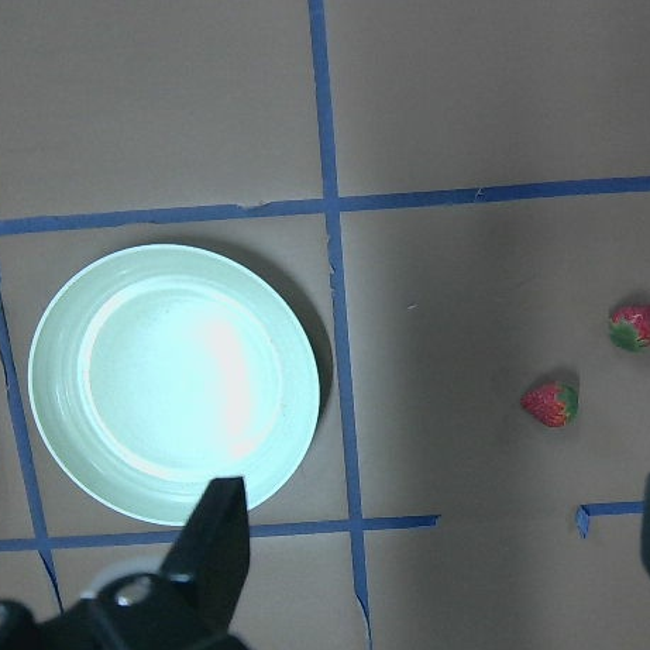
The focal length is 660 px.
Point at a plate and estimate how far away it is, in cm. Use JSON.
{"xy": [174, 377], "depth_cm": 46.7}
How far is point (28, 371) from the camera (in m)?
0.447
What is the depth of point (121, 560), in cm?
50.4
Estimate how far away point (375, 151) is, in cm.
43.8
